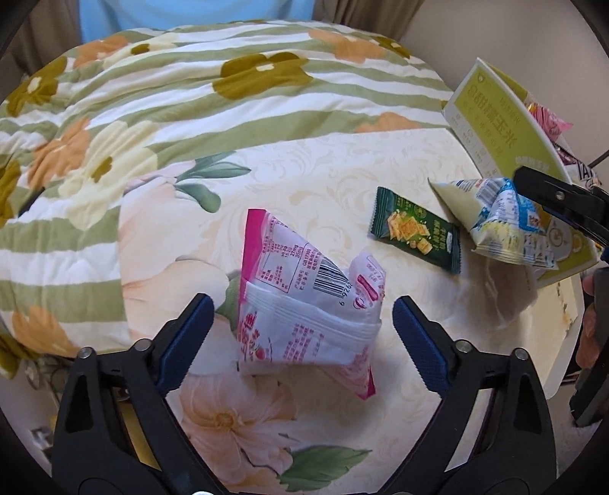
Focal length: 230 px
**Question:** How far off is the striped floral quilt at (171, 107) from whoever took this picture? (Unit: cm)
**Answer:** 42.2 cm

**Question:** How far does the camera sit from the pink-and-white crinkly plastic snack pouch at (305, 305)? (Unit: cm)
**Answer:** 9.9 cm

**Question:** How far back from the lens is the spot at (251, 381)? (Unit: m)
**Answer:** 0.125 m

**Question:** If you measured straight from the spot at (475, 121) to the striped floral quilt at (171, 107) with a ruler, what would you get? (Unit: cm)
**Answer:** 59.2 cm

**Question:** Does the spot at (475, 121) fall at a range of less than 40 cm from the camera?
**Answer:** yes

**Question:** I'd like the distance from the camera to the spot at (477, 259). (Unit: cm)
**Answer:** 19.6 cm

